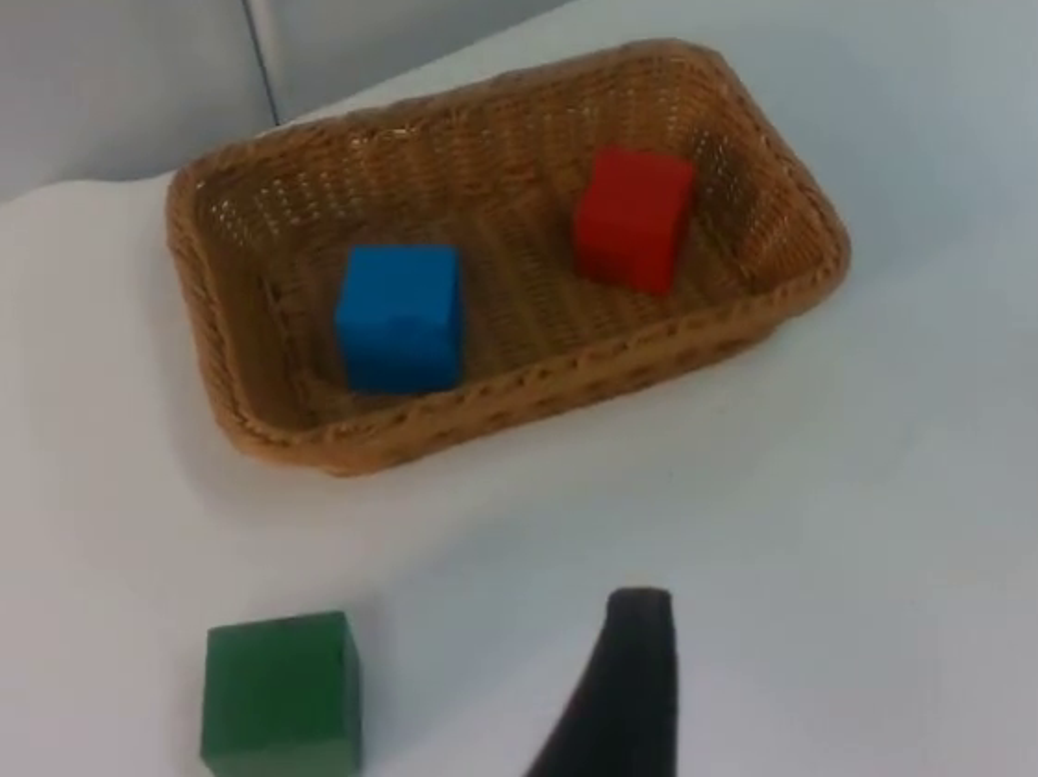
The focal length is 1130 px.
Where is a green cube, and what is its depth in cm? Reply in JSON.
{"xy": [282, 692], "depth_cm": 40.7}
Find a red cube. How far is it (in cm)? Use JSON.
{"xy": [635, 221], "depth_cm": 53.8}
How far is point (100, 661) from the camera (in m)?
0.465
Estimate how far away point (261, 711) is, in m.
0.404
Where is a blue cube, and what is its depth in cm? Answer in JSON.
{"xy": [398, 317], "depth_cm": 49.8}
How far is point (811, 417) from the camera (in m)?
0.546
